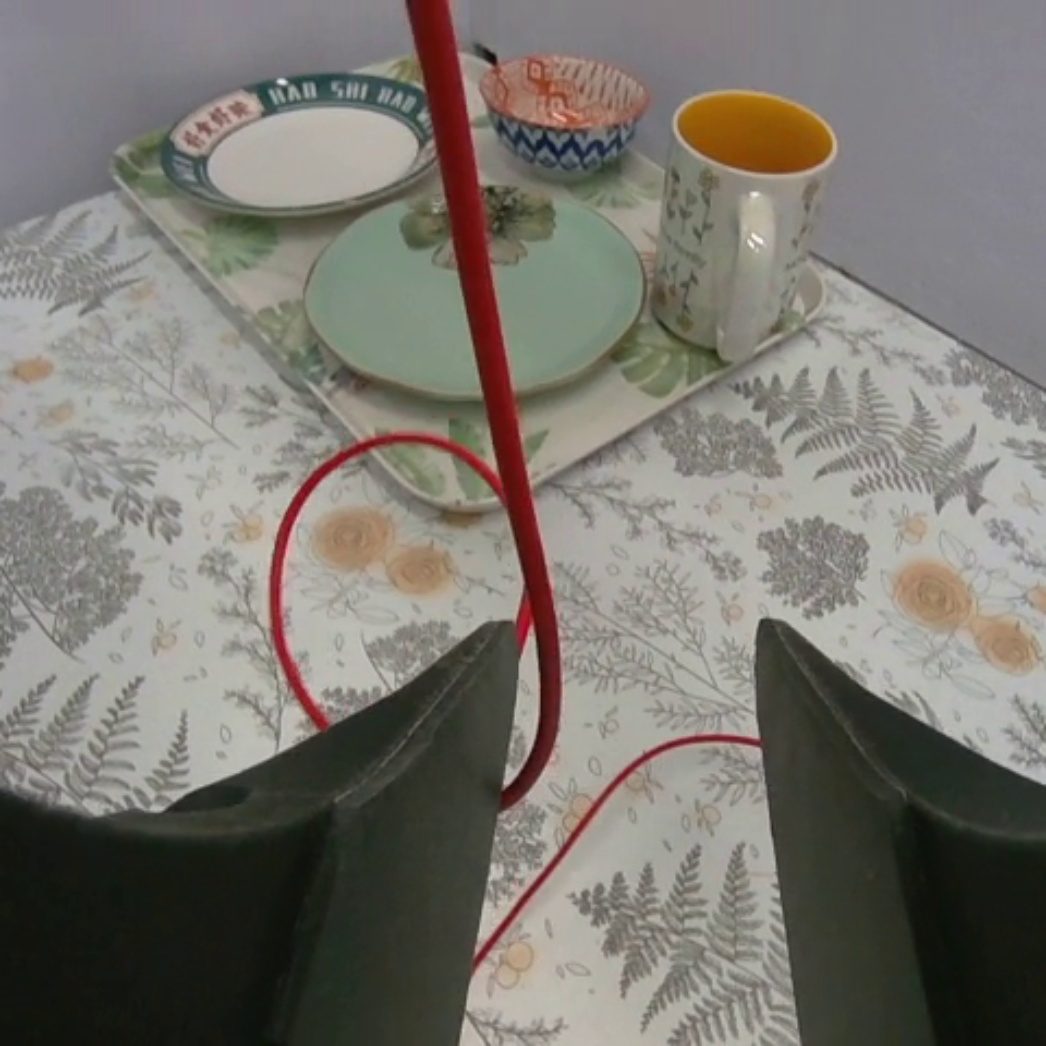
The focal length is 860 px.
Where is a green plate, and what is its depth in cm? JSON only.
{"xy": [386, 310], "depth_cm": 50.4}
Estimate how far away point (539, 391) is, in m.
0.459
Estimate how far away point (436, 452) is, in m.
0.456
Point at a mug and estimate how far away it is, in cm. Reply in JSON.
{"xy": [750, 151], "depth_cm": 48.6}
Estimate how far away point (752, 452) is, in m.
0.475
